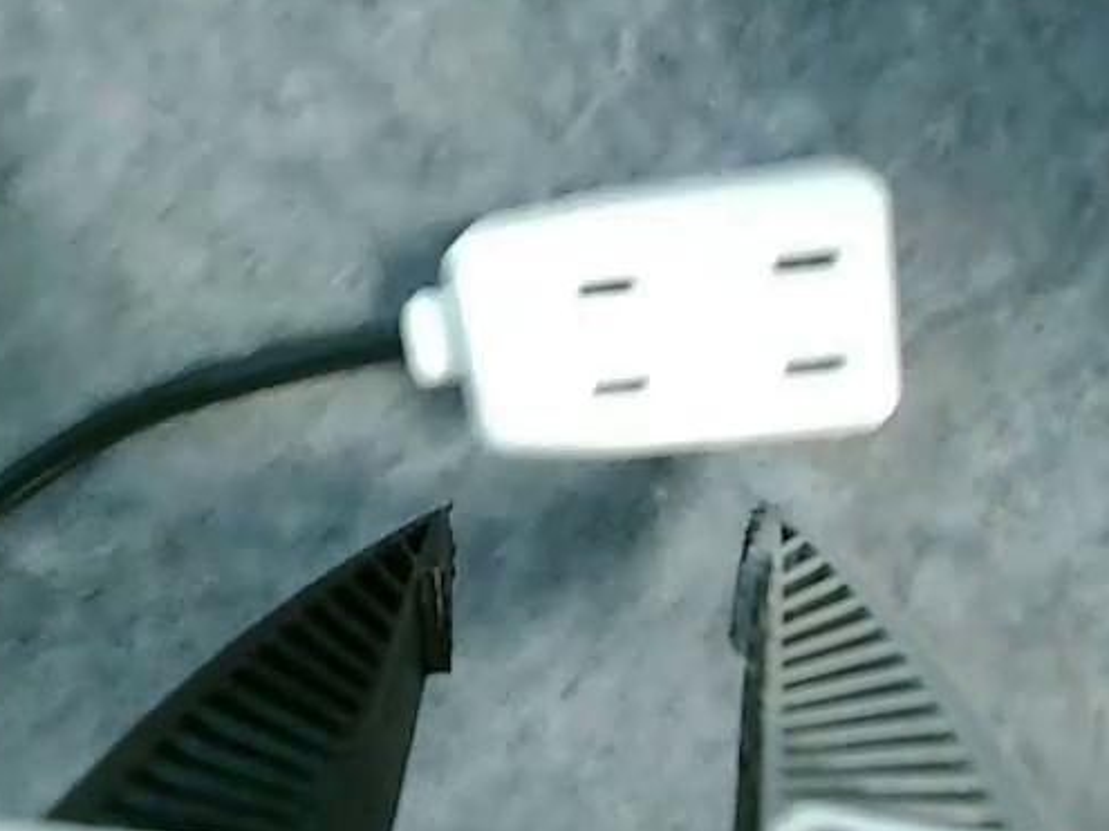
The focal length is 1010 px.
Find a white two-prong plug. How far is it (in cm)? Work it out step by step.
Location: (688, 314)
Opposite edges: (406, 342), (894, 290)
Size in pixels = sqrt((894 - 406)^2 + (342 - 290)^2) = 491 px
Real size: about 6.9 cm
Depth = focal length * real size / size in pixels = 1010 * 6.9 / 491 = 14.2 cm
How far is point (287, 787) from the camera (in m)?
0.089
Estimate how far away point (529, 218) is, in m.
0.145
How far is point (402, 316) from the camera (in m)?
0.156
